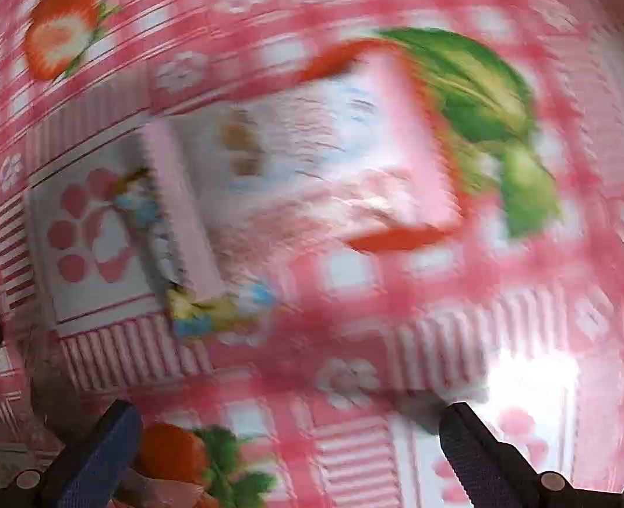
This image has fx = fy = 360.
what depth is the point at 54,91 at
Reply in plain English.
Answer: 4.9 in or so.
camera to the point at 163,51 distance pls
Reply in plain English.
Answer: It's about 4.6 in away.
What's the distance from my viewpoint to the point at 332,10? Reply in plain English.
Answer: Estimated at 4.3 in.
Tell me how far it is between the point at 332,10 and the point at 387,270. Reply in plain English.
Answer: About 3.8 in, straight-line.
